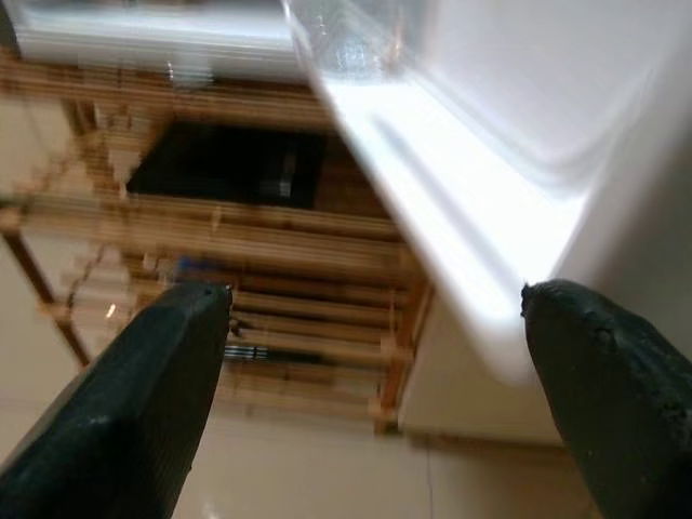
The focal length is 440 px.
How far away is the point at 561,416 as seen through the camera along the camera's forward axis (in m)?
0.086

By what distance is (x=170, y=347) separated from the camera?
68 millimetres

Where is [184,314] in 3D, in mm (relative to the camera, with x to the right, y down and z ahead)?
(-28, 10, 75)

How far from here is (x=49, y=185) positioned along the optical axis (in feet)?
2.171

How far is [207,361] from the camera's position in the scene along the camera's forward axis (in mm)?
85

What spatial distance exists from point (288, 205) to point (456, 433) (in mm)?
548

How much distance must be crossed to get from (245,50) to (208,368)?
419mm

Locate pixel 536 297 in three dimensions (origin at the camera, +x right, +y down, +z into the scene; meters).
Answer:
(0.042, 0.009, 0.095)

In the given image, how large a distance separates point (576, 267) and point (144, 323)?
96mm

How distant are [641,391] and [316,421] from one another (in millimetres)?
877

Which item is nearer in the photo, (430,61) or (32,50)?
(430,61)

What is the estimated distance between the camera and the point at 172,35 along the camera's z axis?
16.91 inches

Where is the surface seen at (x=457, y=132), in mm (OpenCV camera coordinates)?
(55, -61, 215)

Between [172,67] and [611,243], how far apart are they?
0.456 metres

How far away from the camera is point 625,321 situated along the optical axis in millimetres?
74

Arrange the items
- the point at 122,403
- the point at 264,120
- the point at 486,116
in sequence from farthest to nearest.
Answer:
the point at 264,120, the point at 486,116, the point at 122,403

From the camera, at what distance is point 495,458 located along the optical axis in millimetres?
866

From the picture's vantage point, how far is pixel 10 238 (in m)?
0.630

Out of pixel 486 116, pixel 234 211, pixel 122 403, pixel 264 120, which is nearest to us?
pixel 122 403

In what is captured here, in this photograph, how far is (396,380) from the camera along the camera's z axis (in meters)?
0.745

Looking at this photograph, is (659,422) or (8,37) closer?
(659,422)

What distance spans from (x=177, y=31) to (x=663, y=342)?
480 mm

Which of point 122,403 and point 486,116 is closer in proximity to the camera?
point 122,403
